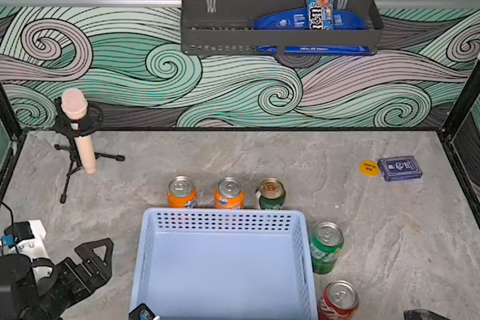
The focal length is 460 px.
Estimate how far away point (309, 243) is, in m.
0.920
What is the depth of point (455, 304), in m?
0.923
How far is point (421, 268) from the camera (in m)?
0.975
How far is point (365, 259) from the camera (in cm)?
98.8
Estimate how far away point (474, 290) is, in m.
0.942
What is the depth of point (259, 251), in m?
1.011
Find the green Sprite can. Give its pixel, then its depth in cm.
(326, 243), 89.0 cm
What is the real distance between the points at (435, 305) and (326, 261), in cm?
23.8
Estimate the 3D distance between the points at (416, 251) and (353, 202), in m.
0.171
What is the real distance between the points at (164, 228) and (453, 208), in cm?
68.2
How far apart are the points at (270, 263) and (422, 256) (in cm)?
33.1
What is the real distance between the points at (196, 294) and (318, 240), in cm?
26.5
